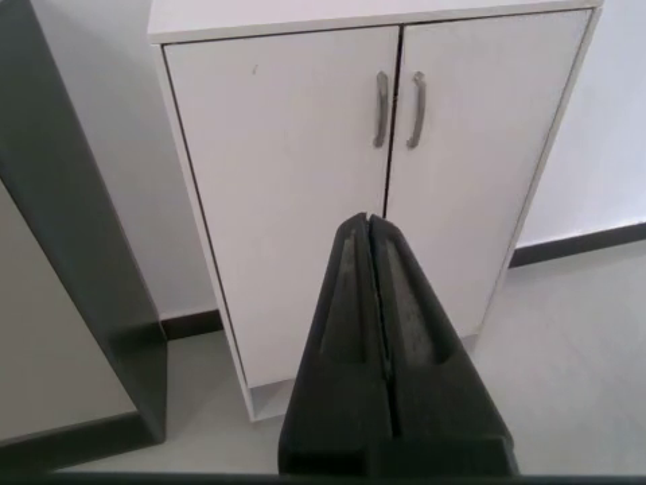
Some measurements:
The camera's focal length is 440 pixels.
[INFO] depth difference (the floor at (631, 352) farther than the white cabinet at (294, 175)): 50.7 cm.
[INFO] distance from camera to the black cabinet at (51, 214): 62.4 cm.
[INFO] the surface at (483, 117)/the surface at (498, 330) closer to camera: The surface at (483, 117).
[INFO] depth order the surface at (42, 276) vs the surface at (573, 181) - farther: The surface at (573, 181).
